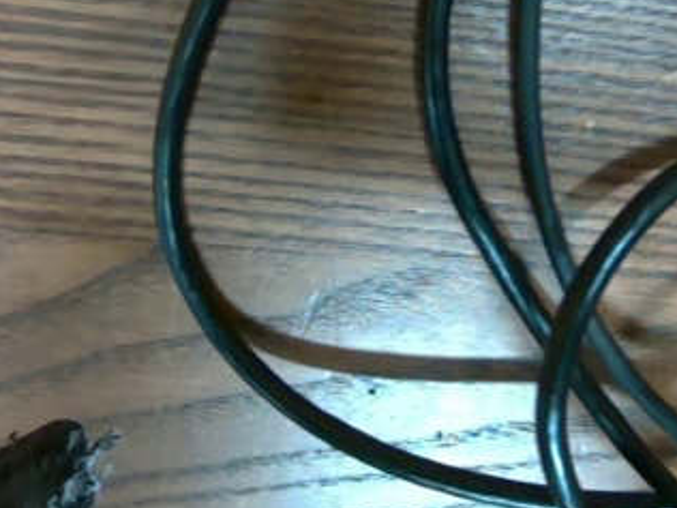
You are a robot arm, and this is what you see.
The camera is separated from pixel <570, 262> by 12.1cm.
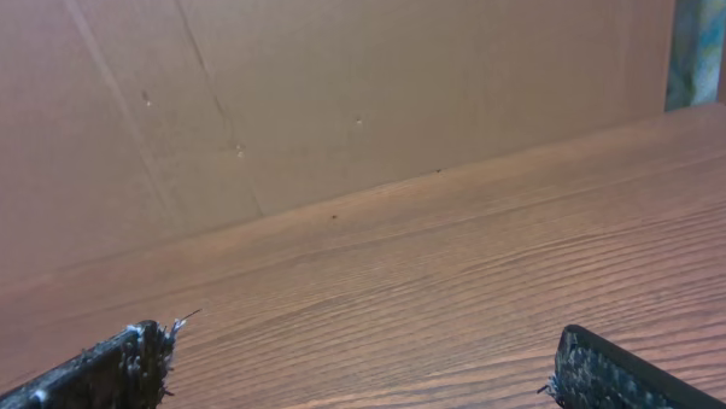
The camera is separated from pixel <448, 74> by 56.9cm.
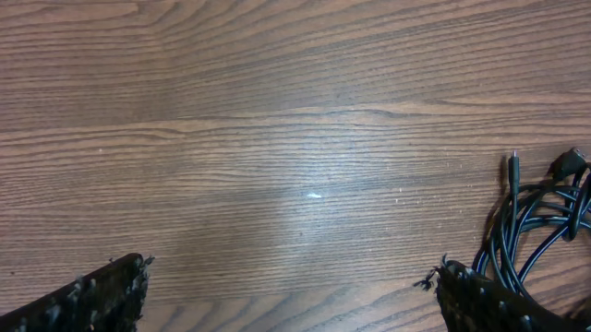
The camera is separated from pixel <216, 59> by 28.6cm.
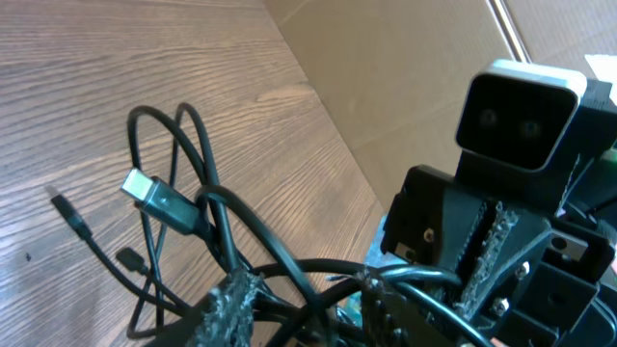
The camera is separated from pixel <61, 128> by 33.6cm.
